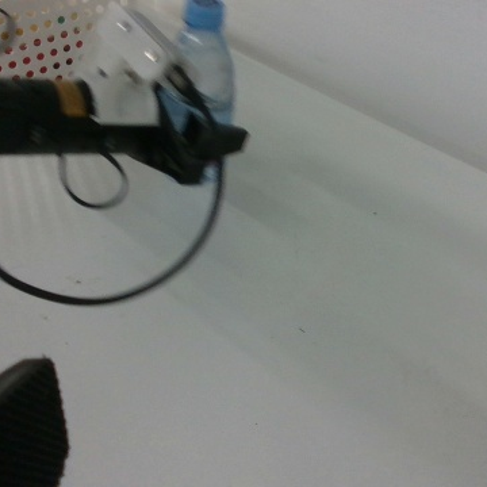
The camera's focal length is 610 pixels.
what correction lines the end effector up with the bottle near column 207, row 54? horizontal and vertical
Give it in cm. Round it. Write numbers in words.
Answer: Left by six centimetres / up by five centimetres
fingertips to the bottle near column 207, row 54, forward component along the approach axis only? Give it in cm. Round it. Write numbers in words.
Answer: Thirty-eight centimetres
